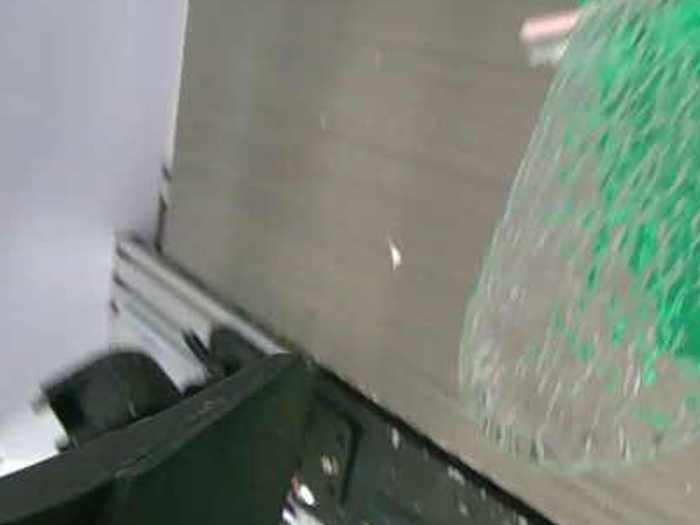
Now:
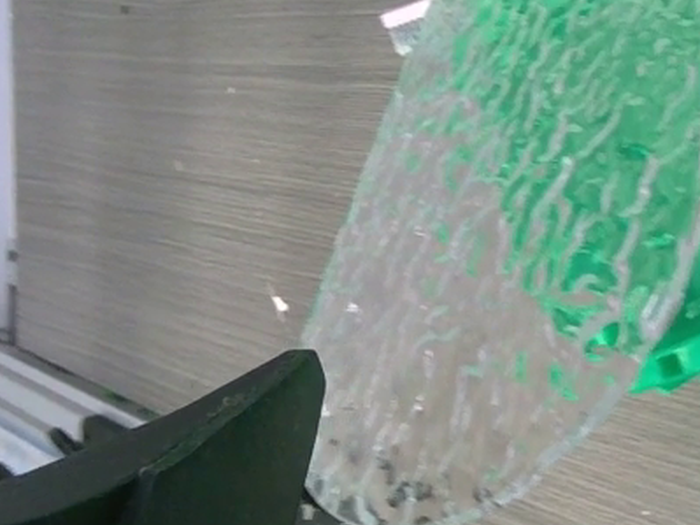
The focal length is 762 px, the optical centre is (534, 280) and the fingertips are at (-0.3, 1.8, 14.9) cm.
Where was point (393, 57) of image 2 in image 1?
[526, 56]
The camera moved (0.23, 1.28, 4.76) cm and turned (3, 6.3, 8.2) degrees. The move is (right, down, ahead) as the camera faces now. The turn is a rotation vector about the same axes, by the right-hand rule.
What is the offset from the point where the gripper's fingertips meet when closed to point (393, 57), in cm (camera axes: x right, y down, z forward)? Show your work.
Same point in image 1: (526, 56)
Lens distortion: small
Corrected for the turn = (526, 56) rotated by (-3, -6.3, -8.2) degrees = (414, 106)
Parallax in y = 106 - 57 = 49 px
Pixels from centre = 106 - 280 = -174 px
Depth = (focal length * move down - pixels from centre * move ahead) / parallax = (762 * 1.28 - (-174) * 4.76) / 49 = (975.36 - (-828.24)) / 49 = 1803.6 / 49 = 36.8 cm
Right of the camera = (x - centre x) * depth / focal length = (393 - 534) * 36.8 / 762 = -6.8 cm
Down from the camera = (y - centre y) * depth / focal length = (57 - 280) * 36.8 / 762 = -10.8 cm
Offset = (right, down, depth) - fingertips = (-6.8, -10.8, 36.8) - (-0.3, 1.8, 14.9) = (-6.5, -12.6, 21.9) cm
Would the fingertips close on that exact spot? no
